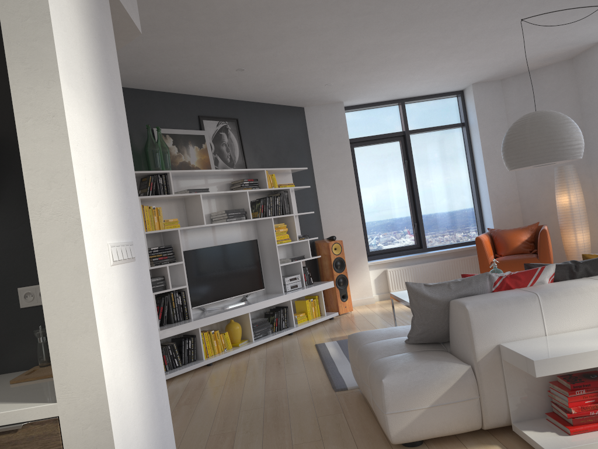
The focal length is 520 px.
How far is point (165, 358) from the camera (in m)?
5.05
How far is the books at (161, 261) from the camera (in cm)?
529.9
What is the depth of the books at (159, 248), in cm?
530.0
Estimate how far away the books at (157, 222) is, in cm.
531.8
